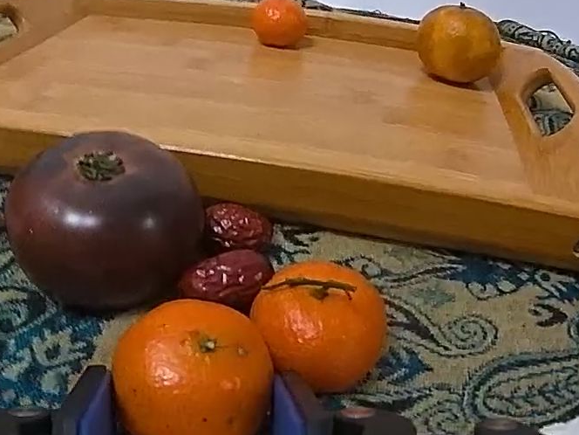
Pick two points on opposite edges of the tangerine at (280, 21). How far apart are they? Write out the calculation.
True size: about 3.6 cm
Endpoints: (251, 21), (306, 21)
Apparent size = 306 - 251 = 55 px
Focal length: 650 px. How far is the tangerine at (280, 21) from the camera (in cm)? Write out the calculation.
Depth = focal length * true size / apparent size = 650 * 3.6 / 55 = 42.5 cm
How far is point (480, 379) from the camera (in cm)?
18.4
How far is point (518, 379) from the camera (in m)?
0.182
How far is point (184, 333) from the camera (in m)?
0.137
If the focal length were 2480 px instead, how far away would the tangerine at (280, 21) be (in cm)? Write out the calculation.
Depth = focal length * true size / apparent size = 2480 * 3.6 / 55 = 162.3 cm
